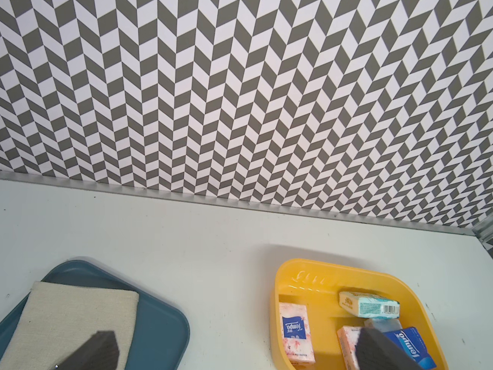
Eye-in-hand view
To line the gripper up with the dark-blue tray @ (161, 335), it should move 8.3 cm to the left and 25.3 cm down.
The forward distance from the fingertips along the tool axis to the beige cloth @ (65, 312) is 17.0 cm.
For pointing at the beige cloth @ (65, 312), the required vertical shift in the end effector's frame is down.
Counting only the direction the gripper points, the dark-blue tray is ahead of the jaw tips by 17.0 cm.
